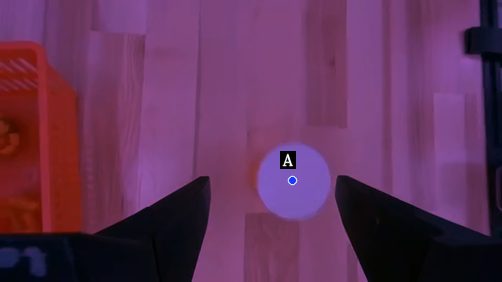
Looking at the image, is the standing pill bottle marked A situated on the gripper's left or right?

Right, as far as I can tell.

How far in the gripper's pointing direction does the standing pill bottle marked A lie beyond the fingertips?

Roughly 38 mm ahead of the tips.

